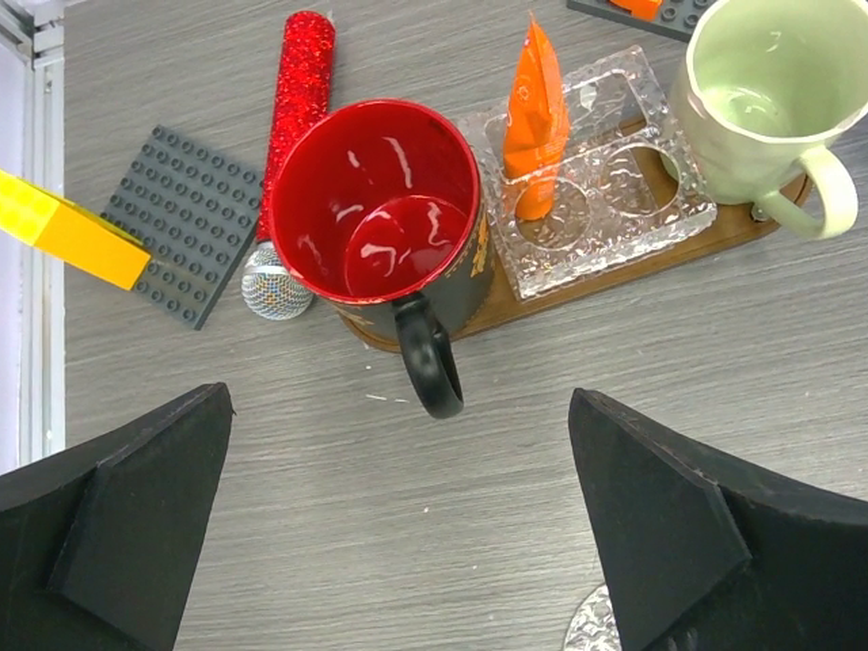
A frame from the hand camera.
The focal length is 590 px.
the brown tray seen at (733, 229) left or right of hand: right
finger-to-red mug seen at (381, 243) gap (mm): 244
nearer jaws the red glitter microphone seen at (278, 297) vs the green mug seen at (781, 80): red glitter microphone
